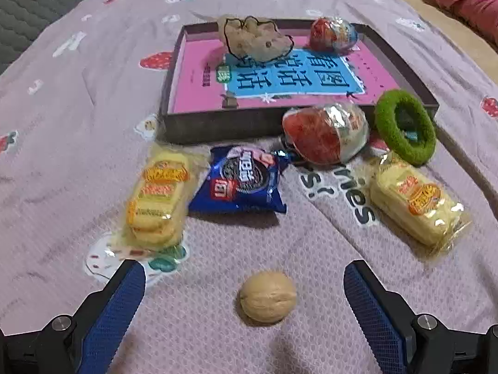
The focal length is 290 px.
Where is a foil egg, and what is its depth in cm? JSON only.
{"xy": [333, 32], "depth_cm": 35.0}
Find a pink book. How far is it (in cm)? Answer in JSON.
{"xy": [289, 81], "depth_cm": 33.3}
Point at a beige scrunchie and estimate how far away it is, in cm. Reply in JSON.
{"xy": [254, 37], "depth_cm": 33.5}
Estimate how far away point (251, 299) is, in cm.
16.1
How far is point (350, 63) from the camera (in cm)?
36.7
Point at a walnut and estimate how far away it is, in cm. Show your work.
Location: (267, 303)
Edge pixels: (237, 297), (297, 297)
Apparent size = 297 - 237 = 60 px
Actual size ≈ 3.6 cm
Distance from the camera = focal length * actual size / apparent size = 290 * 3.6 / 60 = 17.4 cm
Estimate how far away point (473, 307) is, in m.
0.147
